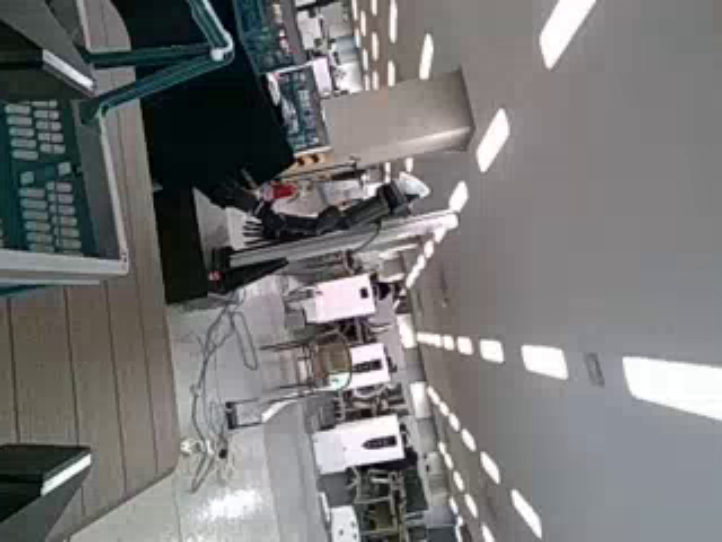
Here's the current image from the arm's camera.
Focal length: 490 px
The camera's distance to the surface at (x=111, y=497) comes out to 54 cm.
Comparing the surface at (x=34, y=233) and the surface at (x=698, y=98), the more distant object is the surface at (x=698, y=98).
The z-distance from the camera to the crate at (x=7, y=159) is 38 cm.
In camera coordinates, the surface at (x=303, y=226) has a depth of 236 cm.
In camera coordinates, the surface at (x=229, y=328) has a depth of 360 cm.
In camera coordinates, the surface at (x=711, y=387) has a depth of 260 cm.
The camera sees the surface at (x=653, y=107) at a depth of 267 cm.
